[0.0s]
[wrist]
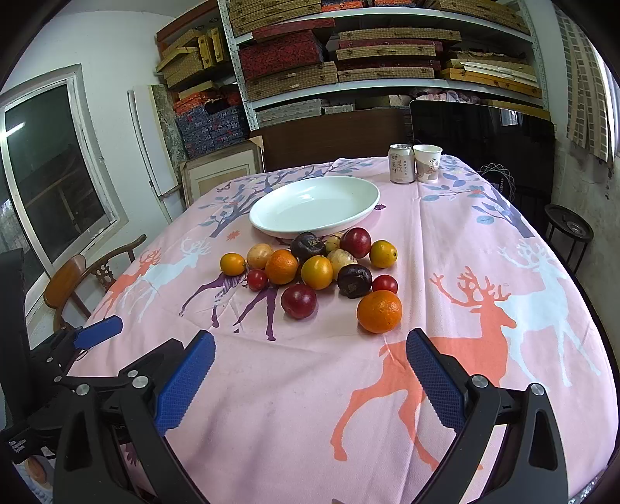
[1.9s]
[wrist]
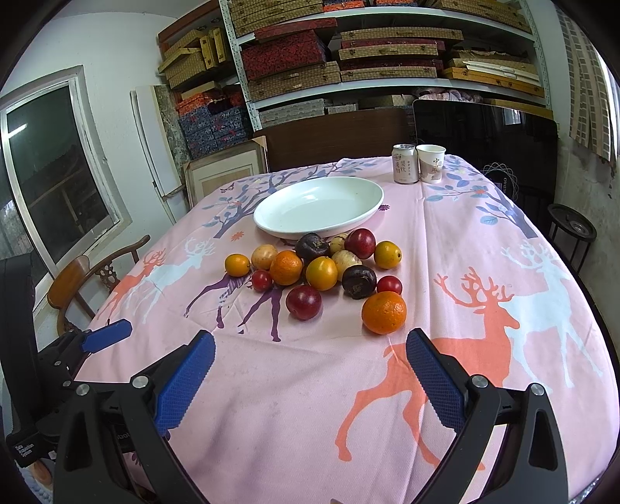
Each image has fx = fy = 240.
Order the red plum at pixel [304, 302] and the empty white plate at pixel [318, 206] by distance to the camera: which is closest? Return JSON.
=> {"value": "red plum"}
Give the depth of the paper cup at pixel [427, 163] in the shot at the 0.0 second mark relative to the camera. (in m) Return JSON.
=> {"value_m": 0.467}
